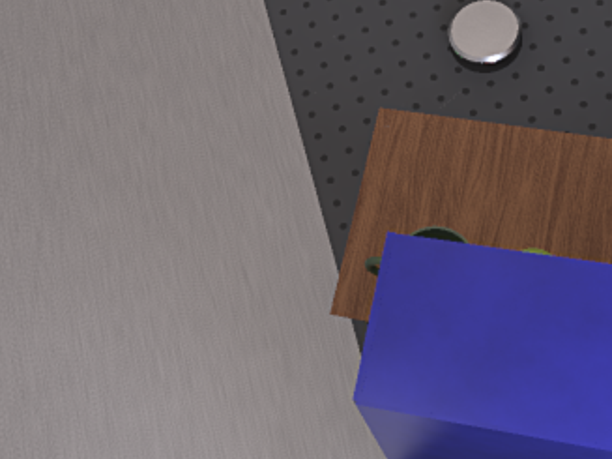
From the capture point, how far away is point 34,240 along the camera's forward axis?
2465 mm

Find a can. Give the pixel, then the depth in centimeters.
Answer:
(485,36), 153.7 centimeters

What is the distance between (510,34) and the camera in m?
1.53

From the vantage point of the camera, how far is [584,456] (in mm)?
1135

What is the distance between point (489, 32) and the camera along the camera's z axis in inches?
60.54

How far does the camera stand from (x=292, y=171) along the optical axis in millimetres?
2422
